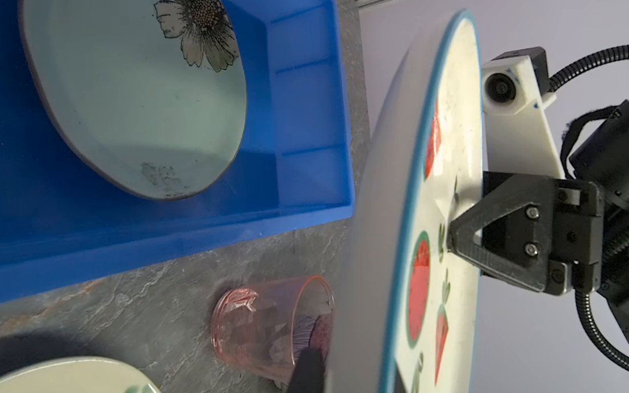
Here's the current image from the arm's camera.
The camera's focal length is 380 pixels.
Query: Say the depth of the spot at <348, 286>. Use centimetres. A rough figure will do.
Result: 7 centimetres
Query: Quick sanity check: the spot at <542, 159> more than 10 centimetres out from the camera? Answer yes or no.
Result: yes
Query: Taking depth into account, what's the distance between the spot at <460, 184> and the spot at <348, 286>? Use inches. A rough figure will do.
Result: 6 inches
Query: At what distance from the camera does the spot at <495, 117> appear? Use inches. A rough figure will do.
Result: 10 inches
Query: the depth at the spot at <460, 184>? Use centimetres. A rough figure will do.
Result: 21 centimetres
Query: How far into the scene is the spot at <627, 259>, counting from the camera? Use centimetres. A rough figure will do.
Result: 28 centimetres
